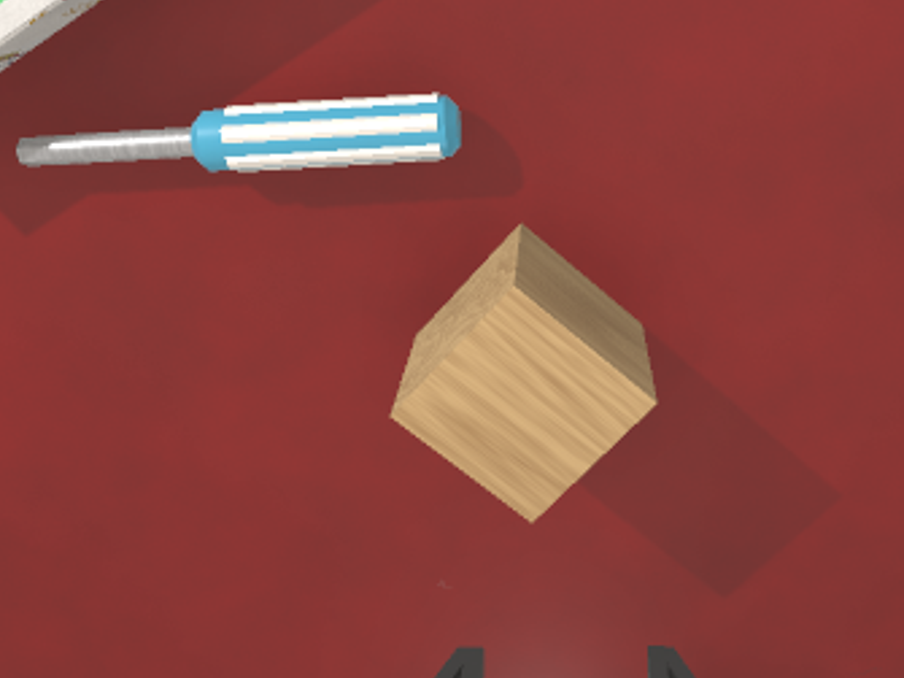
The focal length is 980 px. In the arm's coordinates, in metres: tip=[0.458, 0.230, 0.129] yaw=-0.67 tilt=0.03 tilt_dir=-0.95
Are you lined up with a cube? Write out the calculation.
Cube: at (527, 376)
Where the gripper would land: (563, 384)
Offset right in the picture ≈ -0.008 m
Offset up in the picture ≈ 0.002 m
Picture right, in the arm's axes = (cos(yaw), sin(yaw)) = (cos(-0.67), sin(-0.67)) = (0.784, -0.621)
Picture up, in the arm's axes = (-sin(yaw), cos(yaw)) = (0.621, 0.784)
Move = offset right × picture right + offset up × picture up = -0.008 × (0.784, -0.621) + 0.002 × (0.621, 0.784) = (-0.005, 0.007) m
Target = tip + move = (0.458, 0.230) + (-0.005, 0.007) = (0.453, 0.237) m
Length of the move = √((-0.005)² + 0.007²) = 0.009 m
Lined up (within 0.02 m)? 0.009 < 0.02, so yes
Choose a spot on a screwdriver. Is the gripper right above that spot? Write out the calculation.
Screwdriver: at (276, 136)
Where the gripper would land: (563, 384)
Offset right in the picture ≈ -0.077 m
Offset up in the picture ≈ 0.062 m
Picture right, in the arm's axes = (cos(yaw), sin(yaw)) = (cos(-0.67), sin(-0.67)) = (0.784, -0.621)
Picture up, in the arm's axes = (-sin(yaw), cos(yaw)) = (0.621, 0.784)
Move = offset right × picture right + offset up × picture up = -0.077 × (0.784, -0.621) + 0.062 × (0.621, 0.784) = (-0.022, 0.096) m
Target = tip + move = (0.458, 0.230) + (-0.022, 0.096) = (0.436, 0.326) m
Length of the move = √((-0.022)² + 0.096²) = 0.098 m
Lined up (within 0.02 m)? 0.098 ≥ 0.02, so no
